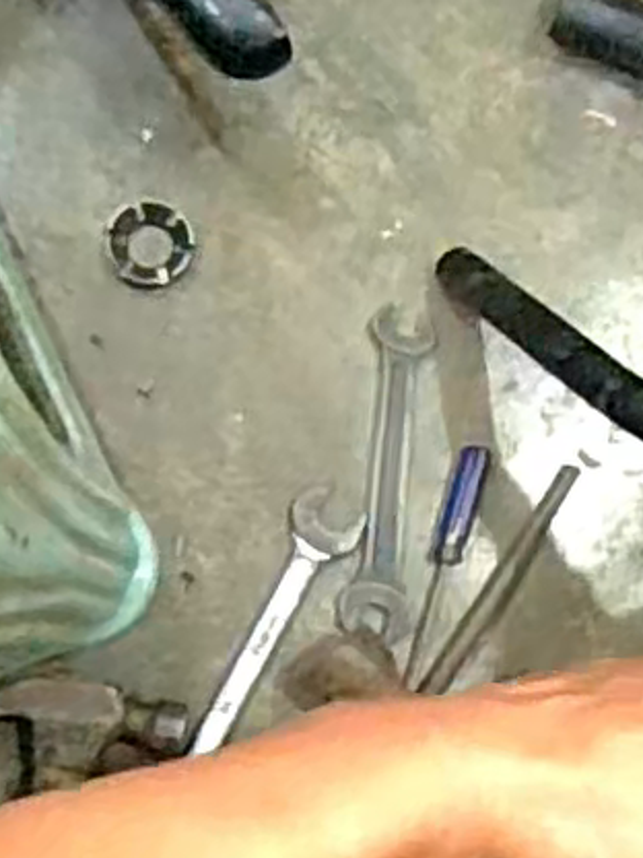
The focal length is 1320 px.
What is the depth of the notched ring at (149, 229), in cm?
62.9
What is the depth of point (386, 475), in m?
0.62
